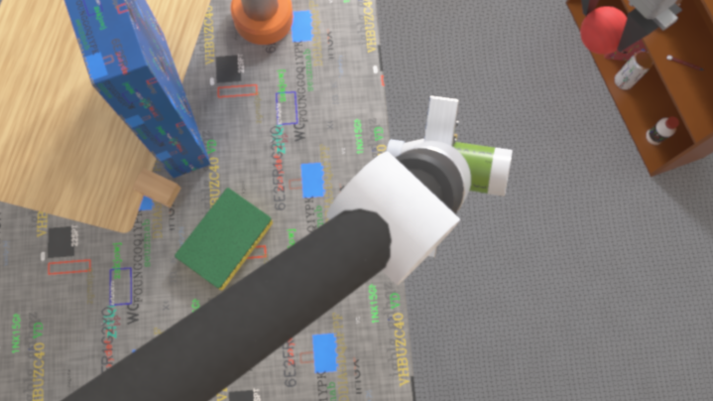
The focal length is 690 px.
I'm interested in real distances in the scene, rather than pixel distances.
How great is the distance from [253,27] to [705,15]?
1.280m

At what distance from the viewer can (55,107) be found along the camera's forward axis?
887 millimetres

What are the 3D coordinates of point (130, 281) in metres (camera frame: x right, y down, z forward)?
(-0.274, 0.098, 0.834)

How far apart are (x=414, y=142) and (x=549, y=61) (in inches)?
55.69

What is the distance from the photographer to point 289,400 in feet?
2.631

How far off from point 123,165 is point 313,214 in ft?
0.816

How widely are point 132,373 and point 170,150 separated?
1.642 feet

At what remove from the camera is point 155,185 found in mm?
843

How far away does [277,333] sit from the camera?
1.125ft

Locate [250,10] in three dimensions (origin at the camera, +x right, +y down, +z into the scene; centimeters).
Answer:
(-13.2, -23.6, 86.1)

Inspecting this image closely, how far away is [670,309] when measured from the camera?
1773 mm

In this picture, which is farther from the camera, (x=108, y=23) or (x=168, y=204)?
(x=168, y=204)

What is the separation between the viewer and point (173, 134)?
2.441 ft

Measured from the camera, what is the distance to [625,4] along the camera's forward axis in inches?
66.93

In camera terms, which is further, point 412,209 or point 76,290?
point 76,290

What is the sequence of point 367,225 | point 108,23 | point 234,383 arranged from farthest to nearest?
point 234,383
point 108,23
point 367,225

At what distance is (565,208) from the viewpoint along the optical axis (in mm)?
1835
